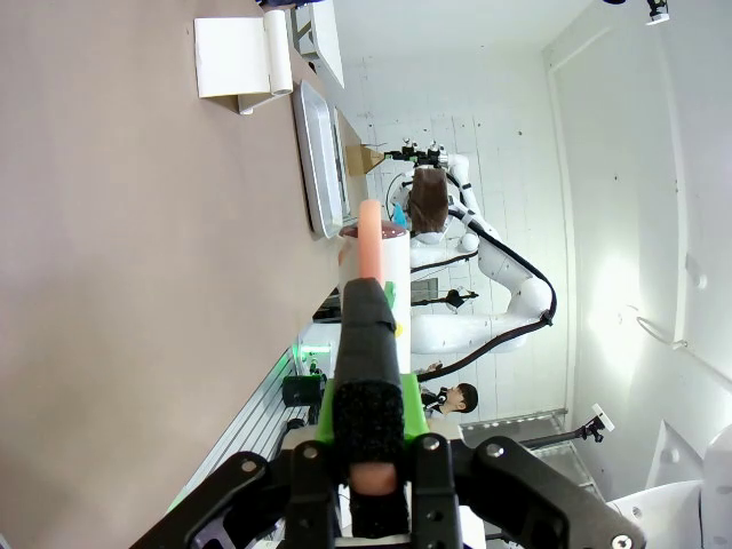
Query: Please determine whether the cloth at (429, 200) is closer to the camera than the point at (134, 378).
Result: no
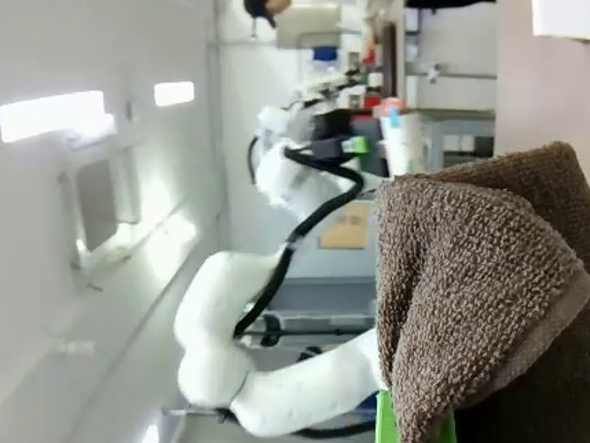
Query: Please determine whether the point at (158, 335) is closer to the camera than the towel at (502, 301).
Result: no
